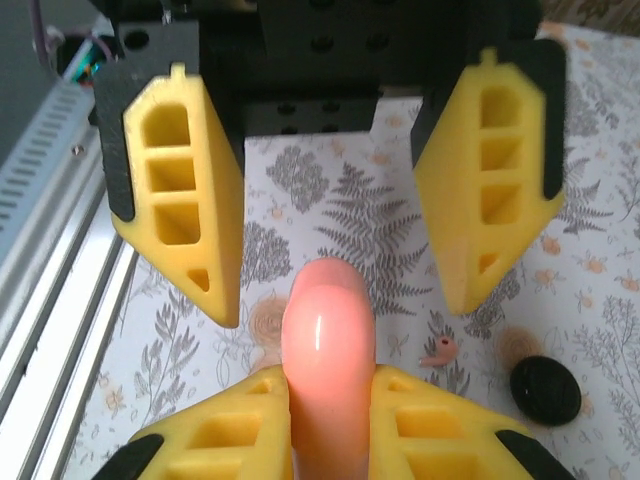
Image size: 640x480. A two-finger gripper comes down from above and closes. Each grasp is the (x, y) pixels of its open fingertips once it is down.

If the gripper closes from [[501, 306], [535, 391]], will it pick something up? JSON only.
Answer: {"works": false, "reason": "finger_hits_object"}

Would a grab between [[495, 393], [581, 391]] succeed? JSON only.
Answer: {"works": true}

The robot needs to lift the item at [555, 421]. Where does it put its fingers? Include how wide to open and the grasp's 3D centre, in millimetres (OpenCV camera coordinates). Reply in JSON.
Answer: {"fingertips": [[517, 345], [560, 443]], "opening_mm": 71, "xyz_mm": [161, 114, 290]}

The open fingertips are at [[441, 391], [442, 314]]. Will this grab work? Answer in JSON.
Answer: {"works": true}

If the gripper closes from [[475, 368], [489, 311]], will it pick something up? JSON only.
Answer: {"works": false, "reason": "misses"}

